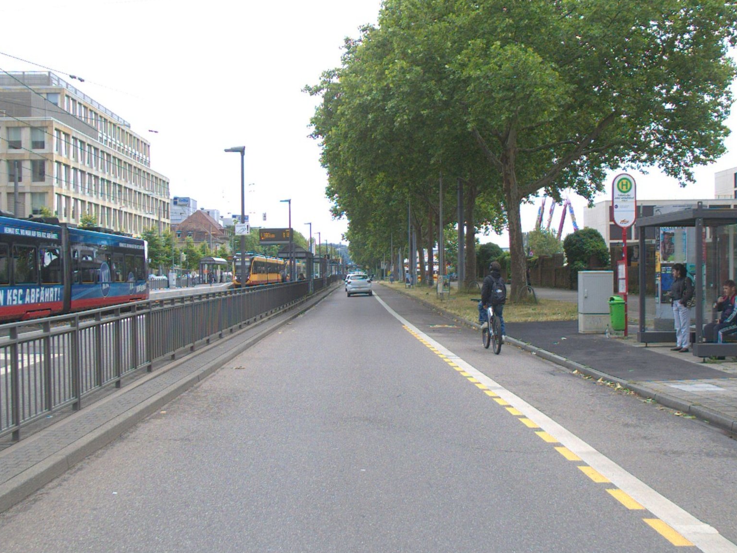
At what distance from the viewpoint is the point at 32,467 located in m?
5.77

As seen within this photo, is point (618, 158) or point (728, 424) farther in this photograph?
point (618, 158)

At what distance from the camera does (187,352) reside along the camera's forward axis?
13.8 m

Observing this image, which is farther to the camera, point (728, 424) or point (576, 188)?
point (576, 188)

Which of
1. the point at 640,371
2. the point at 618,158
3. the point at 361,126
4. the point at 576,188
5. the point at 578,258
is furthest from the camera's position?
the point at 578,258

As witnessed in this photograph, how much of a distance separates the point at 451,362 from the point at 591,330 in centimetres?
581

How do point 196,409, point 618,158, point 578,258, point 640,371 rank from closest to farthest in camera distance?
1. point 196,409
2. point 640,371
3. point 618,158
4. point 578,258

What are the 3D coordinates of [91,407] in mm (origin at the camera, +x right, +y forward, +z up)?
(-2981, 8355, -1343)

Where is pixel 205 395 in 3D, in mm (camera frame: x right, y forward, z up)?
(-2100, 10009, -1461)

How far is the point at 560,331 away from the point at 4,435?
1575cm

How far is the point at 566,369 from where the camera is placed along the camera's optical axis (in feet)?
45.7

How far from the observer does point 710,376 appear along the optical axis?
38.1ft

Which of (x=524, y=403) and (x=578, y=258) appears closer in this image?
(x=524, y=403)

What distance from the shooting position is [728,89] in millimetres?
33308

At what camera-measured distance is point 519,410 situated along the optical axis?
30.2ft

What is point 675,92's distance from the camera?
111 ft

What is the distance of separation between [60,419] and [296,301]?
94.4 ft

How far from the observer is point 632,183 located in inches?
696

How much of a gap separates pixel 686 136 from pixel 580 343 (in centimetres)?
2125

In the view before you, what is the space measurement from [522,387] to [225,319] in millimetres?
7717

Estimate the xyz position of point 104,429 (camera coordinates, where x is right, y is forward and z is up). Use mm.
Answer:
(-2454, 7235, -1359)

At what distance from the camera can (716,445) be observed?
24.5 feet

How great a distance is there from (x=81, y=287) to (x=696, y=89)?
2470 centimetres
